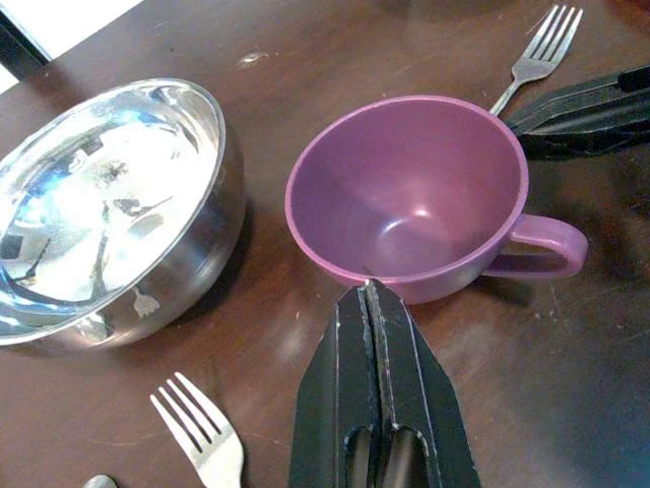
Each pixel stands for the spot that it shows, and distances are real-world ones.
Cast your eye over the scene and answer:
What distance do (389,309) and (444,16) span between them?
0.320 meters

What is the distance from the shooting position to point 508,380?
0.183 metres

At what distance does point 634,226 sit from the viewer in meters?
0.203

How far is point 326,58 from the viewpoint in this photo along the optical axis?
1.129ft

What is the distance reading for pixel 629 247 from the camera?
199 mm

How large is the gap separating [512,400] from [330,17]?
35.2 cm

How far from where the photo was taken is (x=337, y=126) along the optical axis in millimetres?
206

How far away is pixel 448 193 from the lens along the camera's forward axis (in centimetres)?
21.9

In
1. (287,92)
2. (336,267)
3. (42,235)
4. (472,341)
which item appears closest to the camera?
(336,267)

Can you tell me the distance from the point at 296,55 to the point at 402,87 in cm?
11.8

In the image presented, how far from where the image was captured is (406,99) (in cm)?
19.7

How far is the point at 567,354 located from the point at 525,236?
65 millimetres

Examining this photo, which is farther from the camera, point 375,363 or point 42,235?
point 42,235

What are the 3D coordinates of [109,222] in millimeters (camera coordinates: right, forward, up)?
(-139, 258, 13)

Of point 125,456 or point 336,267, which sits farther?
point 125,456

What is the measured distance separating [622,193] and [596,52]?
112 millimetres

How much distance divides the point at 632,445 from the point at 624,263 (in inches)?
3.23

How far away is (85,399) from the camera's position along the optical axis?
232 millimetres

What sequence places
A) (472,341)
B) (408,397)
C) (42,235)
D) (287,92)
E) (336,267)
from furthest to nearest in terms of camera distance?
1. (287,92)
2. (42,235)
3. (472,341)
4. (336,267)
5. (408,397)

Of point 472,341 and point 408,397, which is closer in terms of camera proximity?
point 408,397

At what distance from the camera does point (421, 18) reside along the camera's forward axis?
1.100 feet

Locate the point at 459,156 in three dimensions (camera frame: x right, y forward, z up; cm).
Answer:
(6.5, 20.3, 4.3)

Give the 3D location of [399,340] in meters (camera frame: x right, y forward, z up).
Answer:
(0.014, 0.080, -0.019)
